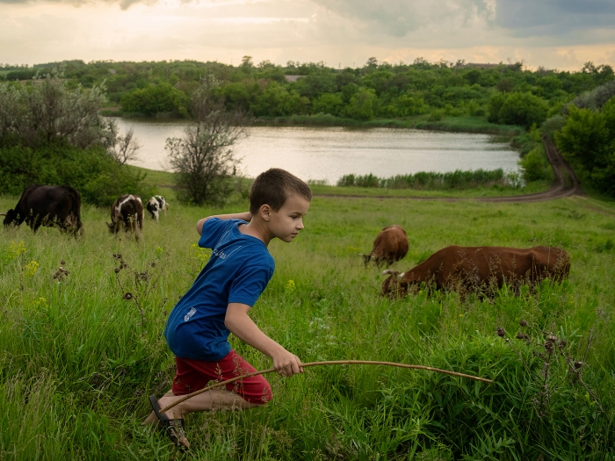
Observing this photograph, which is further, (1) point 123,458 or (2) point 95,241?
(2) point 95,241

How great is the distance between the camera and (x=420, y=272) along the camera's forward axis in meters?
8.03

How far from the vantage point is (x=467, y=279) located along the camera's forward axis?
7.57 metres

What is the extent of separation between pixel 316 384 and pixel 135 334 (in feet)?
4.31

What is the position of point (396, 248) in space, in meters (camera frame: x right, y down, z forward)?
(2.13, 0.44, 13.39)

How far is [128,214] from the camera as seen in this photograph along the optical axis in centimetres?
1430

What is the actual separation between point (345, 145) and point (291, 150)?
1196cm

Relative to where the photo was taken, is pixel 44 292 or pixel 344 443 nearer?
pixel 344 443

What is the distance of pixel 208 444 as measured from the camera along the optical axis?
267 centimetres

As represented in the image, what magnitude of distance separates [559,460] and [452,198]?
120 ft

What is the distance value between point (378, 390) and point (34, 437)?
2.03 meters

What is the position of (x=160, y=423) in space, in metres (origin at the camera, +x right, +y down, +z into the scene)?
(-0.80, 1.05, 2.93)

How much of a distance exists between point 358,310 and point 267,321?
1249 millimetres

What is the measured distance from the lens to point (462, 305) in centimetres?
574

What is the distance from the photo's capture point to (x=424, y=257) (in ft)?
48.5

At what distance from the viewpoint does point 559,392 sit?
3220 mm

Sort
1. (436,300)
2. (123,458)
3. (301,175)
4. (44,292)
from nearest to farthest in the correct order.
(123,458) → (44,292) → (436,300) → (301,175)

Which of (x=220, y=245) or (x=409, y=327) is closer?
(x=220, y=245)

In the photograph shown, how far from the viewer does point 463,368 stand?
11.4 ft

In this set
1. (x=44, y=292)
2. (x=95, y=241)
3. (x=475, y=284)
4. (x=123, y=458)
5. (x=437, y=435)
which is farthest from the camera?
(x=95, y=241)

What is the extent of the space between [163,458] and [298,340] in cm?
193

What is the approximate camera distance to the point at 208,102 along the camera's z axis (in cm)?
3049

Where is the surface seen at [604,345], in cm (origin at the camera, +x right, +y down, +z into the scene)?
(243, 95, 471)
